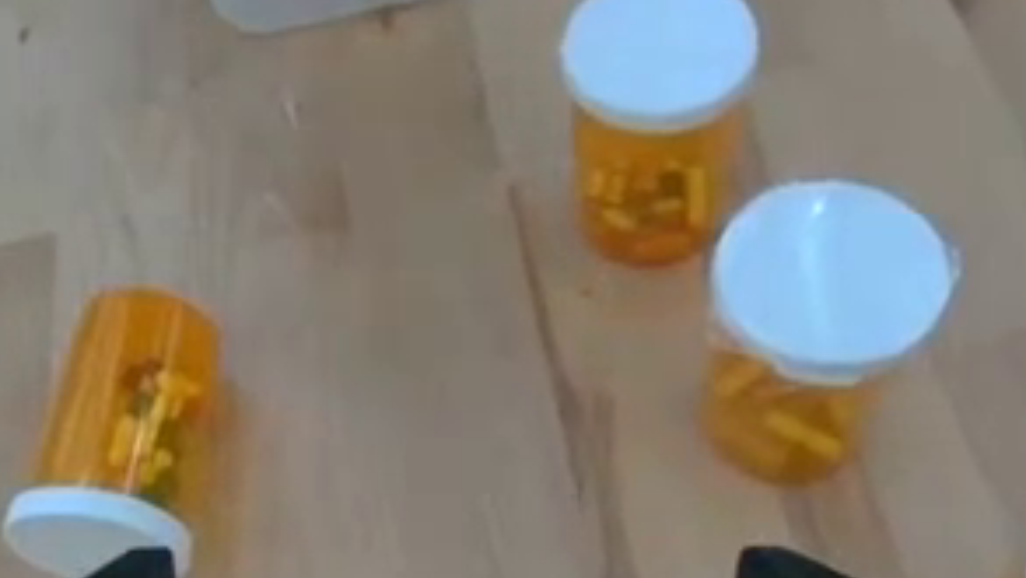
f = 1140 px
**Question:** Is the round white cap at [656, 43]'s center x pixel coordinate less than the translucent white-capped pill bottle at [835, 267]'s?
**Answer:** Yes

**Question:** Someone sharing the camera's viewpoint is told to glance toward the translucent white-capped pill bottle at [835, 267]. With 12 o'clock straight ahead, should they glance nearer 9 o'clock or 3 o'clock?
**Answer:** 3 o'clock

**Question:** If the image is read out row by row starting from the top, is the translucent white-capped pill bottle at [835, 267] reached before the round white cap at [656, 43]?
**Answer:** No

